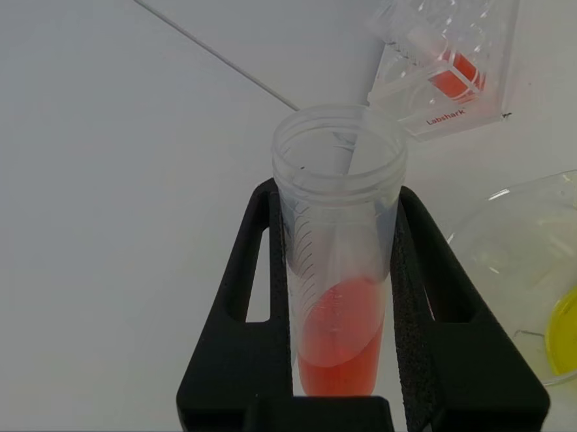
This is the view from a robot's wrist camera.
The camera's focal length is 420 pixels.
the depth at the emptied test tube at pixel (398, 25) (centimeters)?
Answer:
Its depth is about 29.5 cm.
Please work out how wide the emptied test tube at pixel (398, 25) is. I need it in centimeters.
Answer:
I'd estimate 2.8 cm.
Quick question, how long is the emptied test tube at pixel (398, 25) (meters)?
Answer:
I'd put the emptied test tube at pixel (398, 25) at 0.099 m.
